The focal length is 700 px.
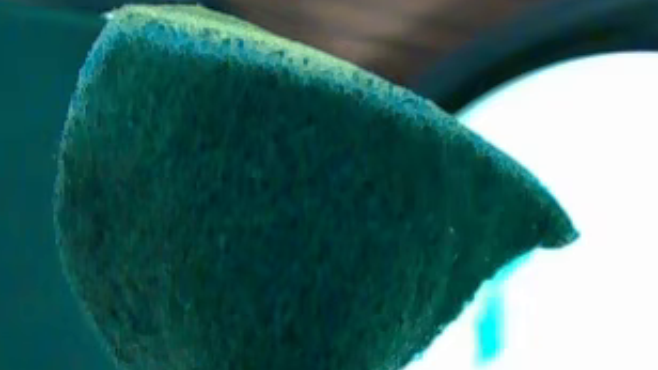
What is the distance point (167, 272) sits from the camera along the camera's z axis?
0.263ft

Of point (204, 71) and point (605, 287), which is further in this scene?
point (605, 287)

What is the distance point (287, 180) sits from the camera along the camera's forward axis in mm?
77

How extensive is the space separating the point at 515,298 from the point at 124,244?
0.180 m

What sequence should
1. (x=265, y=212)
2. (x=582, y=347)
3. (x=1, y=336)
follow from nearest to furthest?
(x=265, y=212)
(x=1, y=336)
(x=582, y=347)

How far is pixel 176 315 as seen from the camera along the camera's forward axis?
80mm

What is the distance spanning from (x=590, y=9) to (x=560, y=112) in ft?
0.112

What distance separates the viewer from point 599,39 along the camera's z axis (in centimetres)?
23.9

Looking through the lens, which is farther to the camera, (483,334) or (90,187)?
(483,334)

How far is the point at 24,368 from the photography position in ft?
0.699

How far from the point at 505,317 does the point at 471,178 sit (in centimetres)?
16.6

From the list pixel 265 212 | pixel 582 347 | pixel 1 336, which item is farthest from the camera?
pixel 582 347

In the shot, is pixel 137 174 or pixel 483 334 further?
pixel 483 334

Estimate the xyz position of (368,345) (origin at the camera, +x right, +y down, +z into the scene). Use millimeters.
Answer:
(4, 18, 78)

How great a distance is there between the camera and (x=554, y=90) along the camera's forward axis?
235mm

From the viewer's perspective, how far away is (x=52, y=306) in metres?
0.214

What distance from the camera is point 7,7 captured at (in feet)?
0.682

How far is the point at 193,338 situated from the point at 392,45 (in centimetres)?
17.0

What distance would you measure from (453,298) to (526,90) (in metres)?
0.163

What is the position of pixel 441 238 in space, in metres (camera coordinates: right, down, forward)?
(0.013, 0.006, 0.082)

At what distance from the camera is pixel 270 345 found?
0.248ft

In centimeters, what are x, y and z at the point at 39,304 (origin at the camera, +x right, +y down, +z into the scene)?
(-9.3, 3.8, 21.3)

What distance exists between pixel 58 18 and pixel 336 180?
0.166 metres
